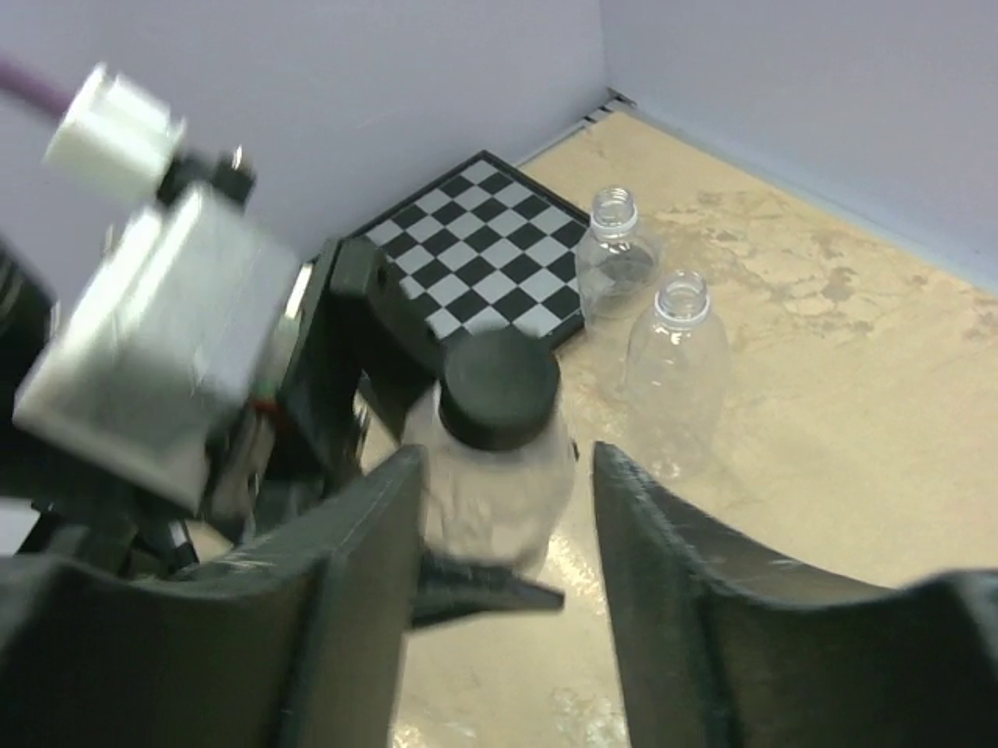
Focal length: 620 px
Would a gripper nudging the bottle at column 677, row 374 straight to the image's closest side edge push it left or right?
Answer: right
Would the bottle at column 677, row 374 be right of centre in a horizontally flipped copy of this image?
Answer: no
